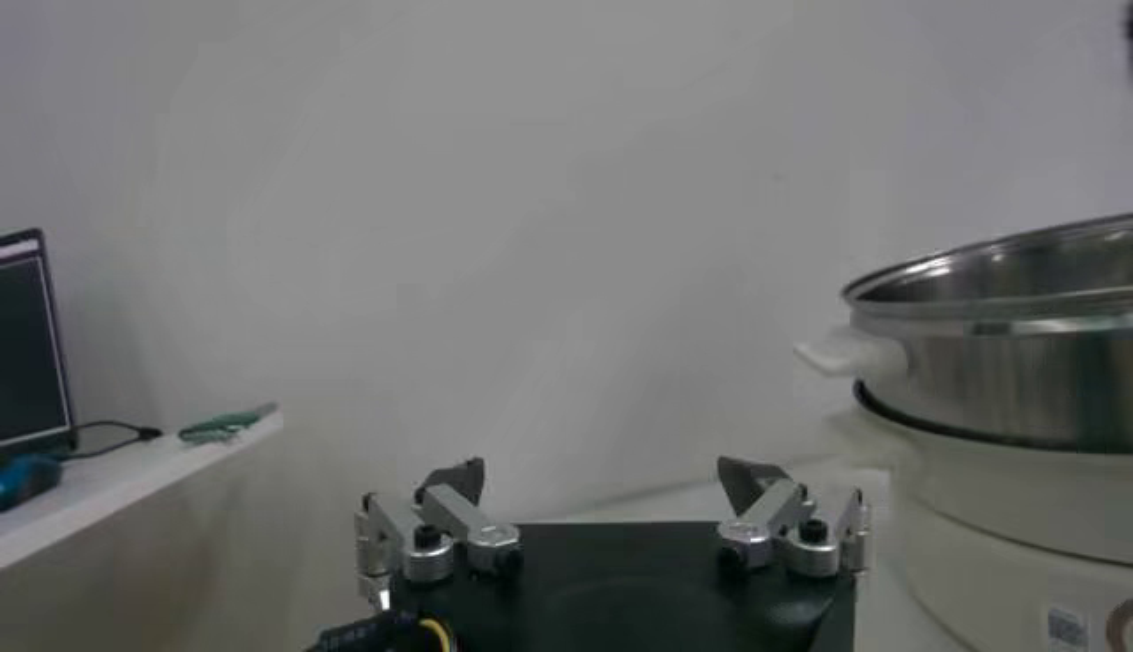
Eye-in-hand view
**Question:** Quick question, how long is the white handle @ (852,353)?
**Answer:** Roughly 0.071 metres.

